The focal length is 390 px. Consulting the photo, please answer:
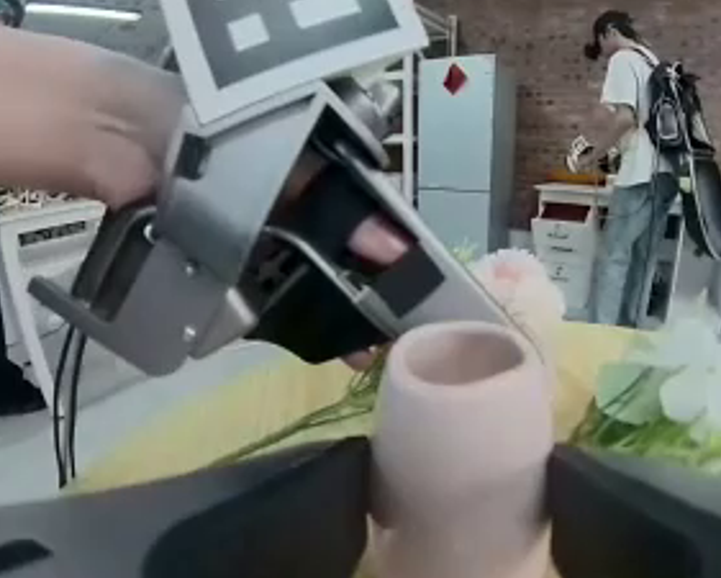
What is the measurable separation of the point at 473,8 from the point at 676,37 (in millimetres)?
1470

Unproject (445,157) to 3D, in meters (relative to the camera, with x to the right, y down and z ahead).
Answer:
(0.501, -0.815, 2.283)

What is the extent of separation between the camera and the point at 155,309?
0.445 feet

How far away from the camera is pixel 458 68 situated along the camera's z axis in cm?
205.6

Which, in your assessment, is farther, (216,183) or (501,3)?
(501,3)

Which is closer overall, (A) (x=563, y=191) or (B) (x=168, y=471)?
(B) (x=168, y=471)

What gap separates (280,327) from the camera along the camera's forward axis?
16.1cm

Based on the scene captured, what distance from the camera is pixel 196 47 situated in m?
0.096

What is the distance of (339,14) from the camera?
100 millimetres

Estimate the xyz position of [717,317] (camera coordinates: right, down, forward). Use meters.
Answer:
(1.908, 0.197, 1.541)

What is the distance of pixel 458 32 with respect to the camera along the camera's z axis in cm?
250.6

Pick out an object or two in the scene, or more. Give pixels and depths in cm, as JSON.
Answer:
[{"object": "vase", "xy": [458, 491], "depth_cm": 8.8}]

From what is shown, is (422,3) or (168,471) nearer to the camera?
(168,471)

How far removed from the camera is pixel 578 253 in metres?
1.958

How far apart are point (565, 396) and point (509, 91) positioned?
2492 millimetres

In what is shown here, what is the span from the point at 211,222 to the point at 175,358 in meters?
0.056

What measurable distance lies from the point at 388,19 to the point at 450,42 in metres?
3.043

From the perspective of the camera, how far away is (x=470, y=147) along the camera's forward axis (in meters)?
2.166
